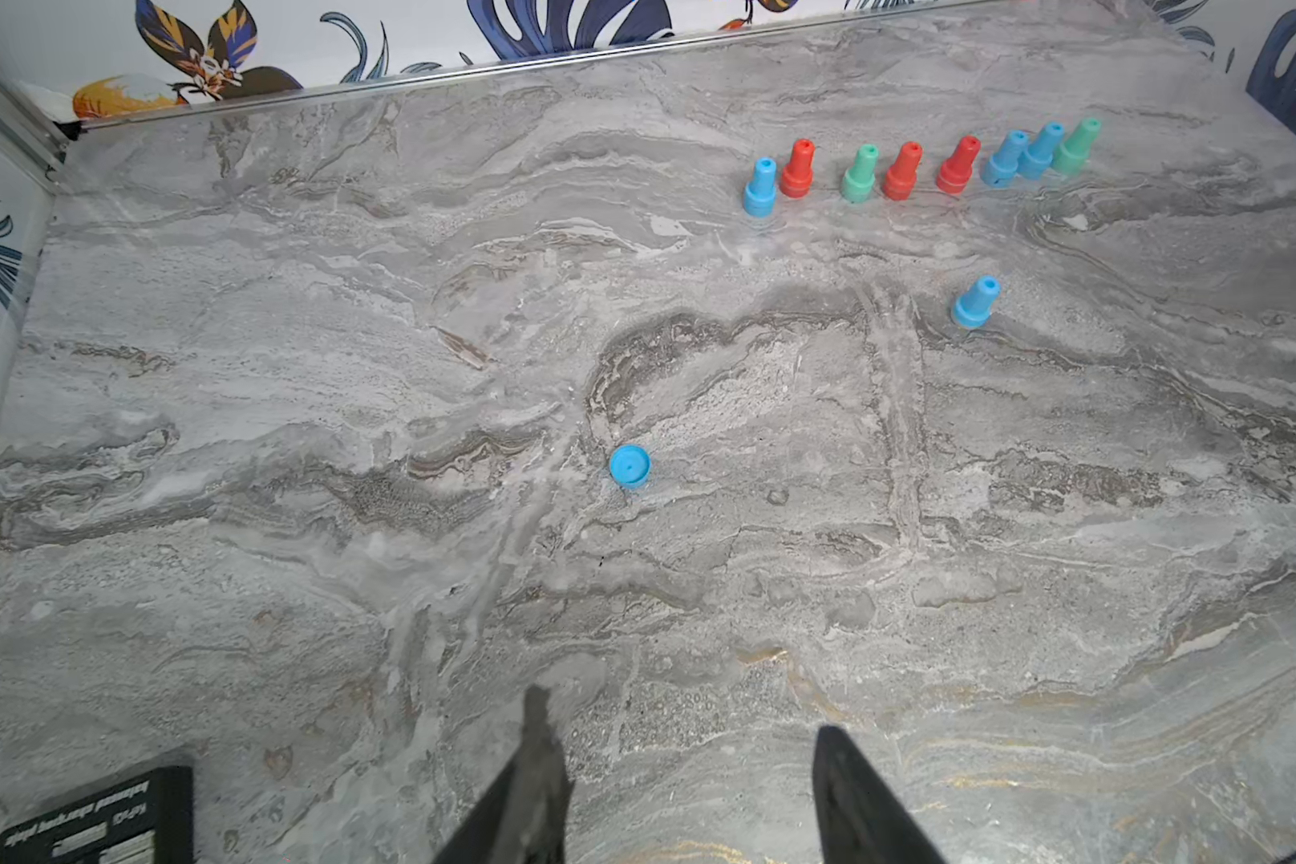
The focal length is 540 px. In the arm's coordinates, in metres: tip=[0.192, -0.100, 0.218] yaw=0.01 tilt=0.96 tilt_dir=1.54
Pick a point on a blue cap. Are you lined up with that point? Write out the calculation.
Blue cap: pixel (629, 463)
Where the gripper would land if it went straight down: (665, 757)
Error right in the image ≈ -0.027 m
Error up in the image ≈ 0.157 m
Image right, in the arm's axes = (cos(yaw), sin(yaw)) = (cos(0.01), sin(0.01)) = (1.000, 0.010)
Image up, in the arm's axes = (-sin(yaw), cos(yaw)) = (-0.010, 1.000)
Move = error right × image right + error up × image up = -0.027 × (1.000, 0.010) + 0.157 × (-0.010, 1.000) = (-0.029, 0.157) m
New position = tip + move = (0.192, -0.100) + (-0.029, 0.157) = (0.163, 0.057) m
Length of the move = √((-0.029)² + 0.157²) = 0.160 m
Lined up (within 0.02 m)? 0.160 ≥ 0.02, so no
